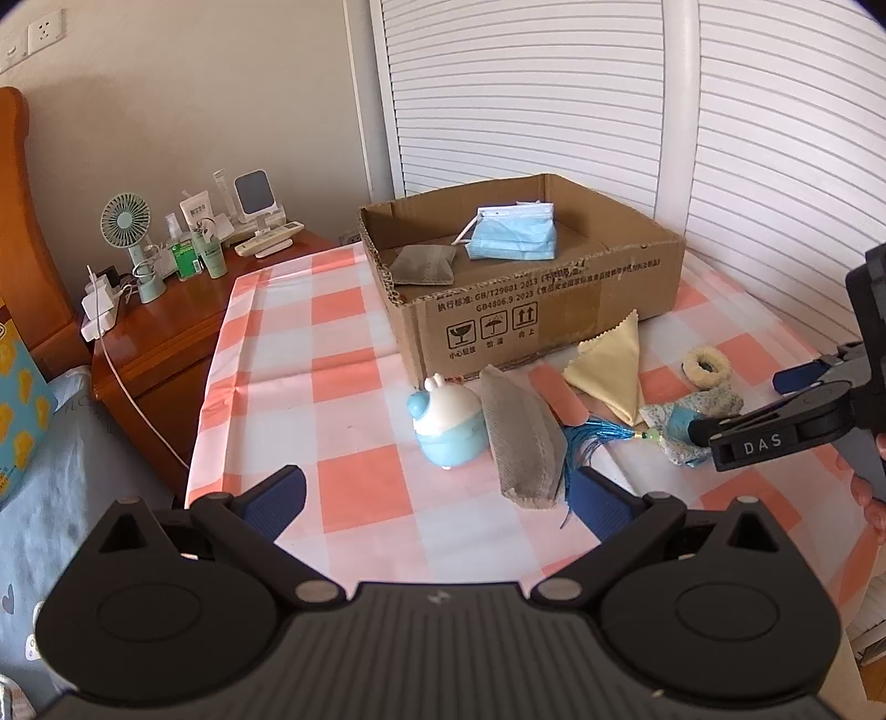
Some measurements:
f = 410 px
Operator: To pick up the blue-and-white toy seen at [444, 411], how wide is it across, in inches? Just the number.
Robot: 1.6
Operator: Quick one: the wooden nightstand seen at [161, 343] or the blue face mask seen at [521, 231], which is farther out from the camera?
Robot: wooden nightstand
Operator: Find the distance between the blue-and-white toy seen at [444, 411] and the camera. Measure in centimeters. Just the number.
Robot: 22.9
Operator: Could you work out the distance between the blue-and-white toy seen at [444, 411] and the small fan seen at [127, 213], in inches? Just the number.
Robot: 28.0
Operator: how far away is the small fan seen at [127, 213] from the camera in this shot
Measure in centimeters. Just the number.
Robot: 54.3
